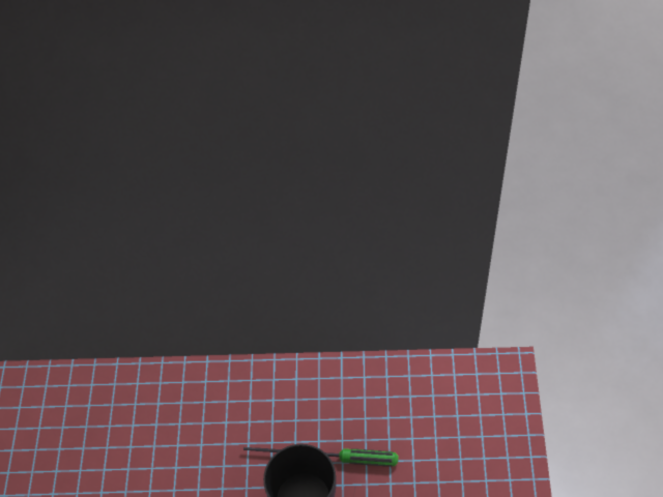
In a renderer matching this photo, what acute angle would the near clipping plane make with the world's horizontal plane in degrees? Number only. 34
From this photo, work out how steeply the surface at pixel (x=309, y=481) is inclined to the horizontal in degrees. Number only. 0
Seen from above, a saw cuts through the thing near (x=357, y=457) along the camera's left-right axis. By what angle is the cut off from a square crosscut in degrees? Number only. 81
